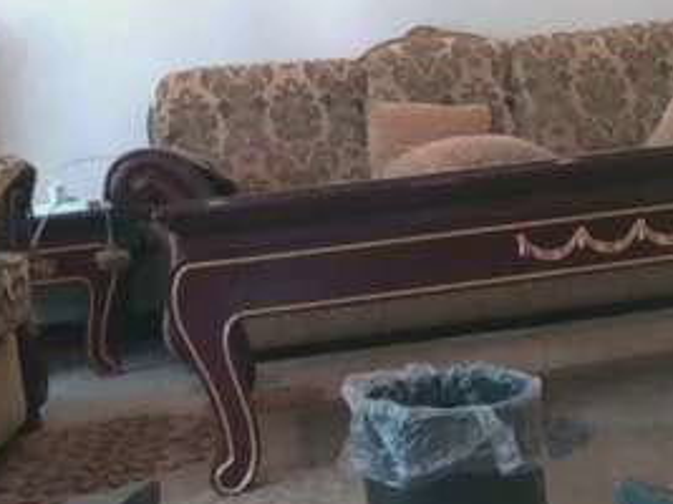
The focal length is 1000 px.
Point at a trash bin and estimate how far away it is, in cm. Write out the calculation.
Position in the image: (444, 442)
Opposite edges: (363, 479), (539, 471)
Size in pixels = √((539 - 363)² + (479 - 471)²) = 176 px
Actual size ≈ 19.8 cm
Depth = focal length × actual size / size in pixels = 1000 × 19.8 / 176 = 112.5 cm
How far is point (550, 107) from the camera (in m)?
3.59
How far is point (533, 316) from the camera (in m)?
3.04
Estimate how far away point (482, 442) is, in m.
1.11
